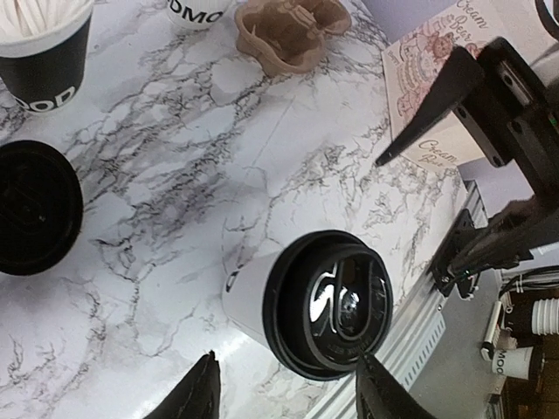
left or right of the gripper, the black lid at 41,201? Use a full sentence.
For alignment with the black lid at 41,201, the direction of travel is left.
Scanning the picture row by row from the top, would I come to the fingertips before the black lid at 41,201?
No.
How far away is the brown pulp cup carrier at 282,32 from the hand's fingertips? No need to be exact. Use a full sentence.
The distance from the fingertips to the brown pulp cup carrier at 282,32 is 14 in.
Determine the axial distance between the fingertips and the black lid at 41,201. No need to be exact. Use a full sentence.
The gripper's remaining advance to be level with the black lid at 41,201 is 3 in.
